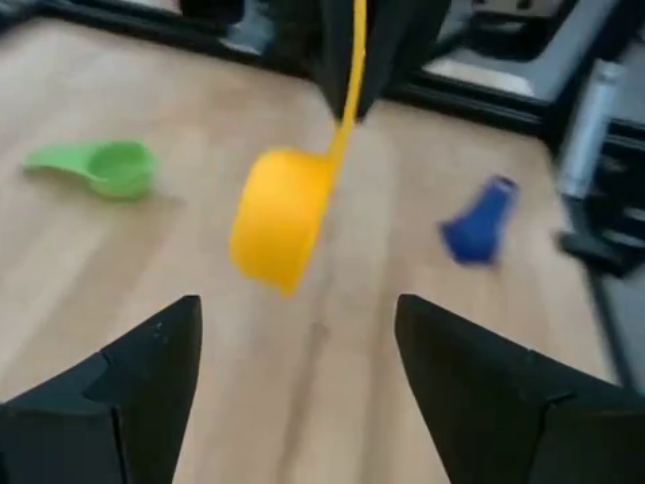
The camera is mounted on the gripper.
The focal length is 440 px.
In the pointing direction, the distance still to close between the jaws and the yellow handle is 83 millimetres.
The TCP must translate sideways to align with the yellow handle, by 26 millimetres right.
